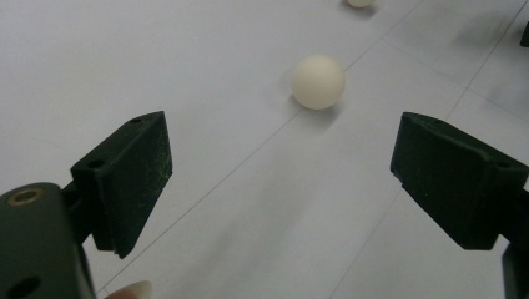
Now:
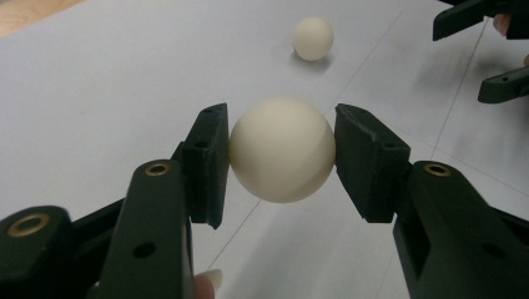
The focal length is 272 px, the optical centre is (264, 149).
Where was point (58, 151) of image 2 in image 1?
[137, 48]
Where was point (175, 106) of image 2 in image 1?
[236, 28]
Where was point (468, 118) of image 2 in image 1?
[501, 70]
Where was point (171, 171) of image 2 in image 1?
on the gripper
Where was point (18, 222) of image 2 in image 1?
on the gripper
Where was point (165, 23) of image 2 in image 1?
out of view
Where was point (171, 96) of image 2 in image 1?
[232, 20]
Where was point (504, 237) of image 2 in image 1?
on the gripper
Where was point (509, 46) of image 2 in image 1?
out of view
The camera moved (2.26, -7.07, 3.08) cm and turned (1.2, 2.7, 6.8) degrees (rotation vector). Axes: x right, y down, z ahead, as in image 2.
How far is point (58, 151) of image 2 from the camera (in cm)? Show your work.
In image 1: (137, 48)
Lens distortion: small
With the camera's turn undone = (137, 48) rotated by (-1.2, -2.7, -6.8) degrees = (111, 69)
Parallax in y = 69 - 151 = -82 px
Pixels from centre = 69 - 149 = -80 px
Depth = (focal length * move down - pixels from centre * move ahead) / parallax = (272 * (-7.07) - (-80) * 3.08) / (-82) = (-1923.04 - (-246.4)) / (-82) = -1676.64 / (-82) = 20.4 cm
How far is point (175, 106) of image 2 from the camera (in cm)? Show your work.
In image 1: (236, 28)
Lens distortion: small
With the camera's turn undone = (236, 28) rotated by (-1.2, -2.7, -6.8) degrees = (209, 39)
Parallax in y = 39 - 106 = -67 px
Pixels from centre = 39 - 149 = -110 px
Depth = (focal length * move down - pixels from centre * move ahead) / parallax = (272 * (-7.07) - (-110) * 3.08) / (-67) = (-1923.04 - (-338.8)) / (-67) = -1584.24 / (-67) = 23.6 cm
